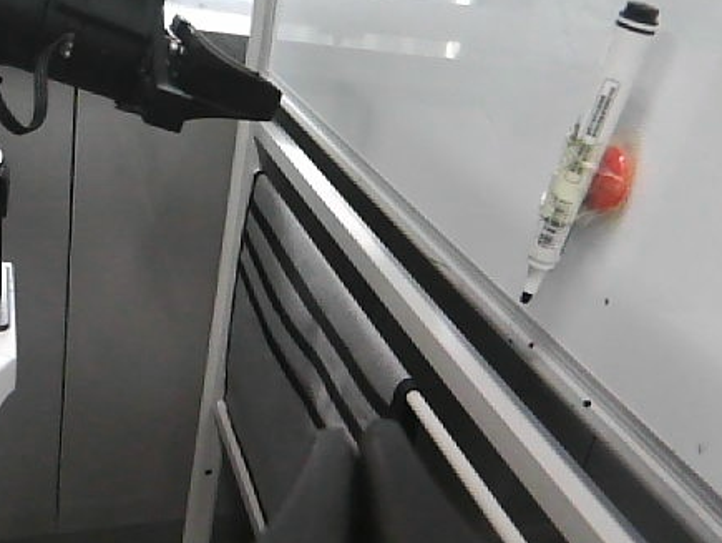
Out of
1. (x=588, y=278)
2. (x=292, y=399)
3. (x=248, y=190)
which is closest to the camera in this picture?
(x=588, y=278)

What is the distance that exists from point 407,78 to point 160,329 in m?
0.699

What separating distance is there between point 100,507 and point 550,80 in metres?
1.094

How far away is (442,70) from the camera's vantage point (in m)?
0.498

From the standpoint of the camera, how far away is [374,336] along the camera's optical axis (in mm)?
597

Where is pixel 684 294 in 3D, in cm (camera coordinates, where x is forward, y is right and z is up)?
(31.5, 12.5, -0.9)

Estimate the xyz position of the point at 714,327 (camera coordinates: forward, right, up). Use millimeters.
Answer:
(301, 130, -21)

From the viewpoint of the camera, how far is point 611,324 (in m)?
0.352

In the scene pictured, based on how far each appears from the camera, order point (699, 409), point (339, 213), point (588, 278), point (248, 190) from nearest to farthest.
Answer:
point (699, 409) → point (588, 278) → point (339, 213) → point (248, 190)

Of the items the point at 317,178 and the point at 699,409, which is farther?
the point at 317,178

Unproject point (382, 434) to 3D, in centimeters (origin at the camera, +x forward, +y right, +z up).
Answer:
(10.7, 0.3, -2.1)

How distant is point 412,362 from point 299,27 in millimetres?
368

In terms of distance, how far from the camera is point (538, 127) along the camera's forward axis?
1.328 feet

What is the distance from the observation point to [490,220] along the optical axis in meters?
0.444

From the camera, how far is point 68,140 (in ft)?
3.175

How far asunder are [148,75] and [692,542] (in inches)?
13.10

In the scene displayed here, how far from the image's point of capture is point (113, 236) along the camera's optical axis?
1047 millimetres

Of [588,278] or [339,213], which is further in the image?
[339,213]

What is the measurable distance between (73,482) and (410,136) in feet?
3.023

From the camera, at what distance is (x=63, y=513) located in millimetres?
1250

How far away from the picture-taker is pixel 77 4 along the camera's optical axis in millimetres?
405

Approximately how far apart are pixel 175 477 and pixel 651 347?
3.483ft

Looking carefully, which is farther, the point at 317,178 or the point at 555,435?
the point at 317,178
